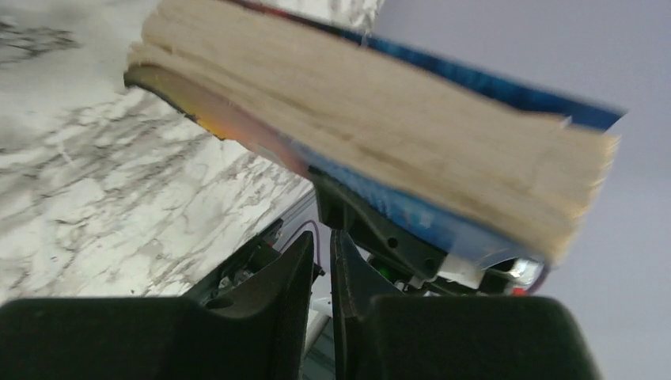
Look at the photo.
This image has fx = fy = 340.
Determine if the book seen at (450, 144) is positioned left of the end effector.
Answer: no
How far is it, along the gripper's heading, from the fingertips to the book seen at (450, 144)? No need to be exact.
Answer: ~1 cm
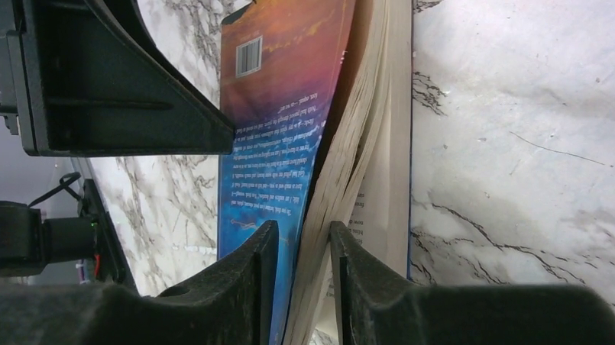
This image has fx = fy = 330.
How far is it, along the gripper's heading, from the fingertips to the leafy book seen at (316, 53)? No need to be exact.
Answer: ~8 cm
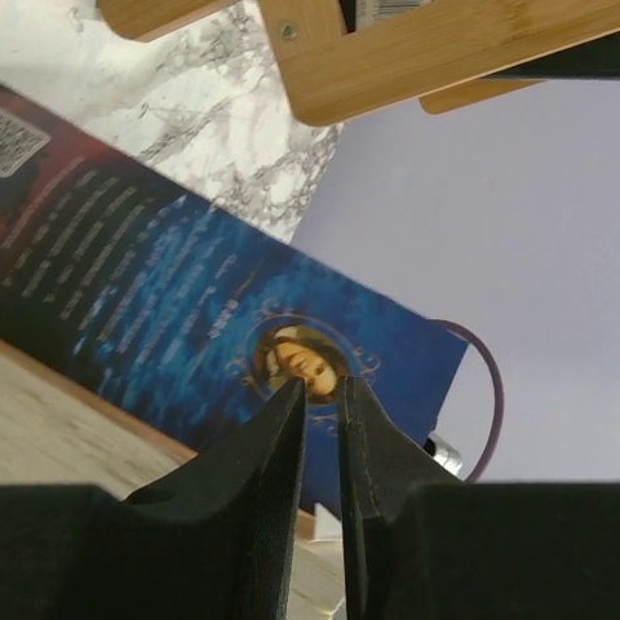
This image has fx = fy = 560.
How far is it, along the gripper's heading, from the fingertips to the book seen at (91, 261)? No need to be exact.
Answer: ~5 cm
